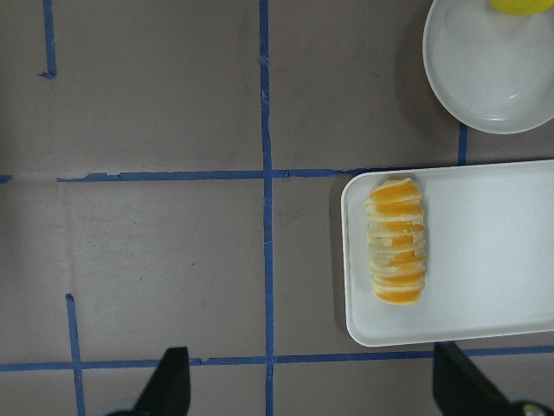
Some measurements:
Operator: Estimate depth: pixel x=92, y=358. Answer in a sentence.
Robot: From the look of it, pixel x=92, y=358 is 20.0 inches from the camera.
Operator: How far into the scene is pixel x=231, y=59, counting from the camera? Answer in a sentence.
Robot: The photo places pixel x=231, y=59 at a depth of 18.3 inches.
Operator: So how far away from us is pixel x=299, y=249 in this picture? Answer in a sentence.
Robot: From the lens, pixel x=299, y=249 is about 19.7 inches away.
